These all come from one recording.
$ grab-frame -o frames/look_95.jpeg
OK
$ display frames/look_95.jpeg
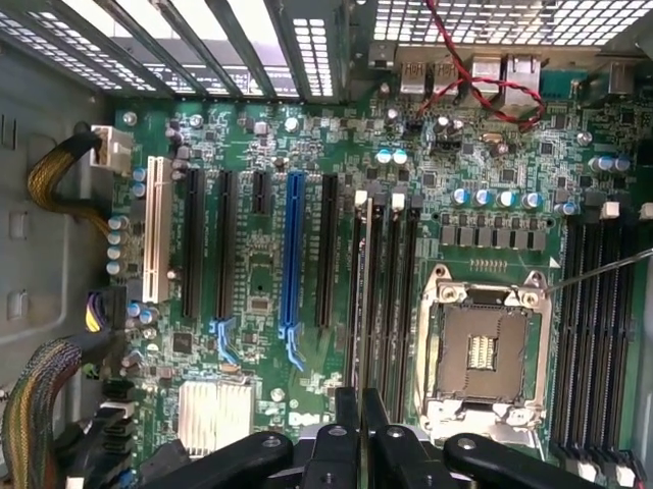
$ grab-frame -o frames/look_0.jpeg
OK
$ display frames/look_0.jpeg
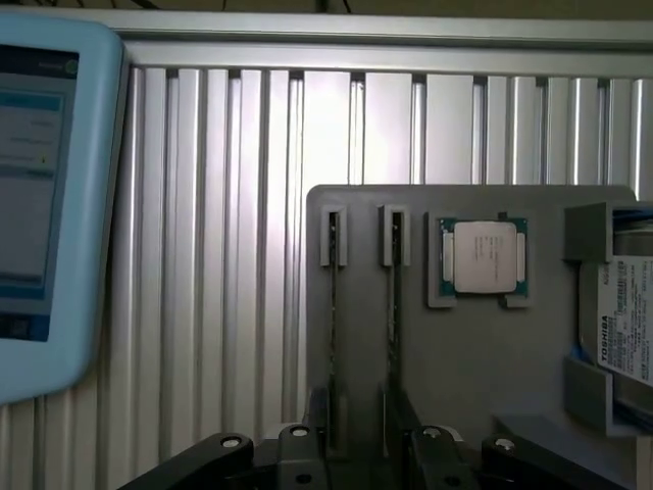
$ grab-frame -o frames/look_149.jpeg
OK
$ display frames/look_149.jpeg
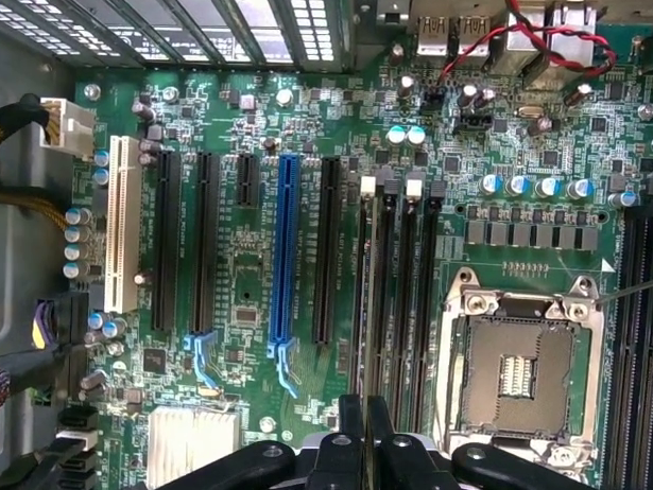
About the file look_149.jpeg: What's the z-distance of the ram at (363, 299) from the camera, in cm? 20.5
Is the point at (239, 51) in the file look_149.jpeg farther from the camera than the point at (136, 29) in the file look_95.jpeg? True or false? true
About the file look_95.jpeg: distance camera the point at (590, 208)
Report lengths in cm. 22.9
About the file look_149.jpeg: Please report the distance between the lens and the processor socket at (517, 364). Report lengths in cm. 20.0
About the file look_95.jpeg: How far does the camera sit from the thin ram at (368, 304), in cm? 24.1
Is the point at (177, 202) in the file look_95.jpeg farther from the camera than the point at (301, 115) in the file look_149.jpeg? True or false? true
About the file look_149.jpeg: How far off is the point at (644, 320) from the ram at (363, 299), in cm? 13.3
